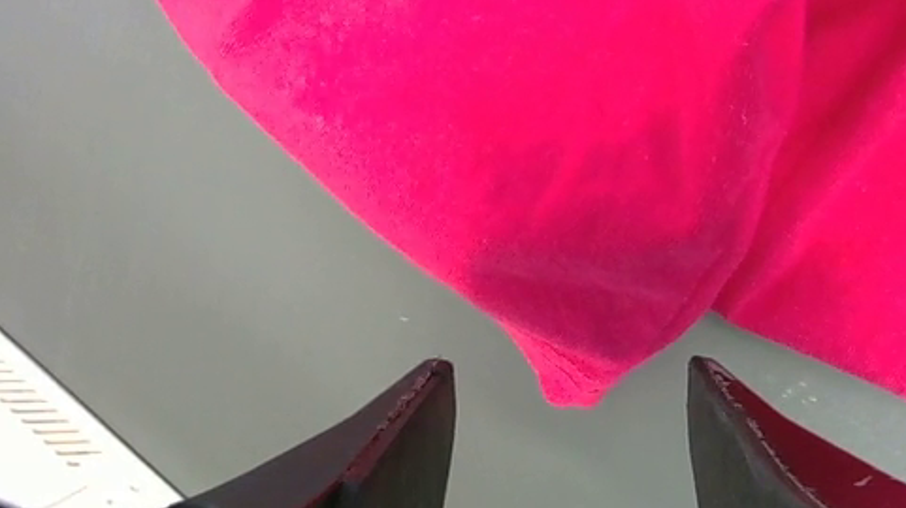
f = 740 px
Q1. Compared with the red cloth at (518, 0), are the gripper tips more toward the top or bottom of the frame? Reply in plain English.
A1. The gripper tips are nearer the bottom of the frame than the red cloth at (518, 0).

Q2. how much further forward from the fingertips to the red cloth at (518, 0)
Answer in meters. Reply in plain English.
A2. Measured along the approach axis, the fingertips are short of the red cloth at (518, 0) by 0.046 m.

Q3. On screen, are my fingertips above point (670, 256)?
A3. No.

